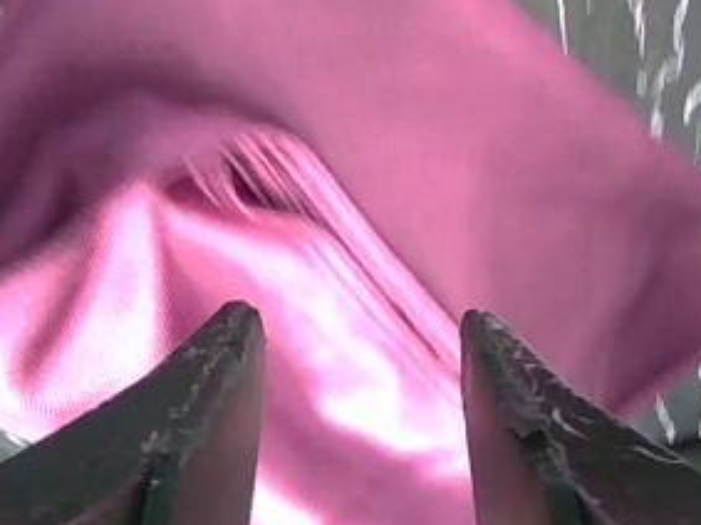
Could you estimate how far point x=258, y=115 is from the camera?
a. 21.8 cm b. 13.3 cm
a
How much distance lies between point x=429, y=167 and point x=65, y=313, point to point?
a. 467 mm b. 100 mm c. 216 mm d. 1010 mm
b
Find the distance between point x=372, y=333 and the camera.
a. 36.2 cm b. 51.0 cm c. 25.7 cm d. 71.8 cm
c
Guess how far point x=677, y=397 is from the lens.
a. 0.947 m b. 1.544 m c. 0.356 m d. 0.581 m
c
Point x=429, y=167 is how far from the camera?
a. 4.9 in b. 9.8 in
b
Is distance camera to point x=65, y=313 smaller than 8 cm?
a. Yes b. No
b
